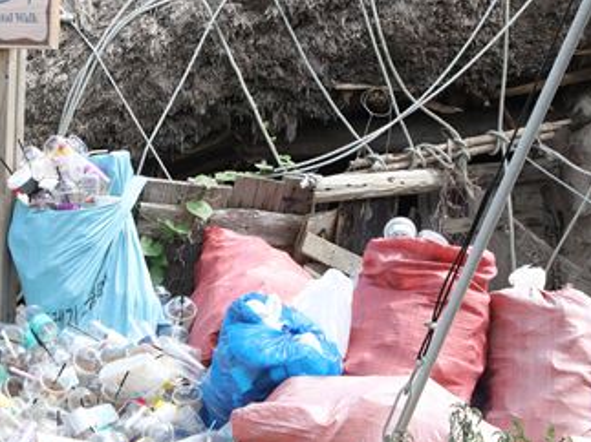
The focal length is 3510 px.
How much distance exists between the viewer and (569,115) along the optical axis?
18451mm

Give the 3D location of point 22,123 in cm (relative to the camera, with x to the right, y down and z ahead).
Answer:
(-127, -46, 1632)

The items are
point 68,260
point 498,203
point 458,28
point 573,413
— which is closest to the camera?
point 498,203

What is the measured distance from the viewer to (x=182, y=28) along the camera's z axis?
1785 centimetres

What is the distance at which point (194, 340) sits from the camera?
15556 mm

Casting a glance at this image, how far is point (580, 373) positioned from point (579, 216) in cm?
446

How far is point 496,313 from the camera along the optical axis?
14.1 meters

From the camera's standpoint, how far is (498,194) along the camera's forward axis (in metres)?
10.6

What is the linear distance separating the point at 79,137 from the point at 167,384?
3043 millimetres

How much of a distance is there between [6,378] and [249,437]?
244 centimetres

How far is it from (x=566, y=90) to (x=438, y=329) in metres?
7.89

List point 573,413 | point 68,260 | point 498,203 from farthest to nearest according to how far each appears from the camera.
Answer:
point 68,260
point 573,413
point 498,203

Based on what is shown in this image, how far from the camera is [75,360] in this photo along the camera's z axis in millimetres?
14715

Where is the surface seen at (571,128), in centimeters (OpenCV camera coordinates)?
(143, -48, 1826)

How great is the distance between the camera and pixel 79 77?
17462 millimetres

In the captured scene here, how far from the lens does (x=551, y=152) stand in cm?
1735

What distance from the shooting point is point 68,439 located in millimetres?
13591

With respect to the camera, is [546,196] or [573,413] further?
[546,196]

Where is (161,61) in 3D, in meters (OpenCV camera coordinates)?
(-0.68, -0.81, 17.82)

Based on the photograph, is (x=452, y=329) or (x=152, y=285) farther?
(x=152, y=285)

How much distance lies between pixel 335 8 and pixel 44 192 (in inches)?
116

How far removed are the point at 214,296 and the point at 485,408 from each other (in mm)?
2032

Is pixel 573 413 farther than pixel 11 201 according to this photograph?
No
